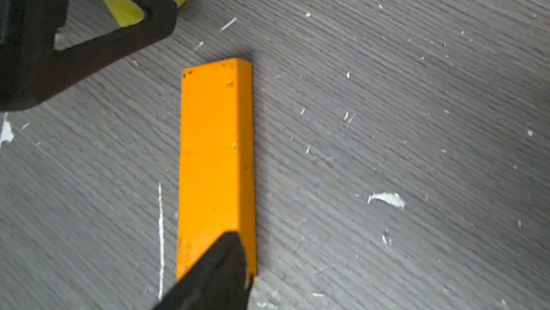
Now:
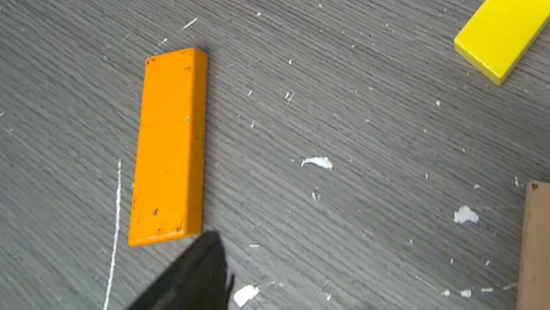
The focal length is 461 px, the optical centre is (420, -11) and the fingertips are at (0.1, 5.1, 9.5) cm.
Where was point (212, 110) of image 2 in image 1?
[260, 131]
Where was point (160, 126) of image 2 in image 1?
[203, 152]
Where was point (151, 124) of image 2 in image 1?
[193, 149]
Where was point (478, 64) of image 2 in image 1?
out of view
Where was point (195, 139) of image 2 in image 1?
[243, 168]
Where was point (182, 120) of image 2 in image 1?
[229, 147]
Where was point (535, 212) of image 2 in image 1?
out of view
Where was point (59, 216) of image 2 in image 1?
[98, 246]
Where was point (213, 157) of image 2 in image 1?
[264, 186]
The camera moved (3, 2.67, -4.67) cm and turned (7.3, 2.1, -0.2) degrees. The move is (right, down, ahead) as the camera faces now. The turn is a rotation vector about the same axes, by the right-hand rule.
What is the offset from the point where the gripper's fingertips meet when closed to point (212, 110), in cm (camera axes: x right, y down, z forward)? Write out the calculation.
In image 1: (260, 131)
Lens distortion: small
With the camera's turn undone = (260, 131) rotated by (-7.3, -2.1, 0.2) degrees = (232, 200)
Shift in y = 200 - 110 = 90 px
Pixels from centre = 200 - (-11) = 211 px
Depth = (focal length * move down - pixels from centre * move ahead) / shift = (461 * 2.67 - 211 * (-4.67)) / 90 = (1230.87 - (-985.37)) / 90 = 2216.24 / 90 = 24.6 cm
Right of the camera: about -11.1 cm
Down from the camera: about 6.1 cm
From the fingertips = (right, down, depth) - fingertips = (-11.1, 6.1, 24.6) - (0.1, 5.1, 9.5) = (-11.2, 1.0, 15.1) cm
Between the fingers? no
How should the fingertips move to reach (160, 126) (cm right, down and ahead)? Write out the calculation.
In image 1: (203, 152)
Lens distortion: small
With the camera's turn undone = (203, 152) rotated by (-7.3, -2.1, 0.2) degrees = (168, 225)
Shift in y = 225 - 126 = 99 px
Pixels from centre = 225 - (-11) = 236 px
Depth = (focal length * move down - pixels from centre * move ahead) / shift = (461 * 2.67 - 236 * (-4.67)) / 99 = (1230.87 - (-1102.12)) / 99 = 2332.99 / 99 = 23.6 cm
Right of the camera: about -13.3 cm
Down from the camera: about 6.5 cm
From the fingertips = (right, down, depth) - fingertips = (-13.3, 6.5, 23.6) - (0.1, 5.1, 9.5) = (-13.4, 1.4, 14.1) cm
Between the fingers? no
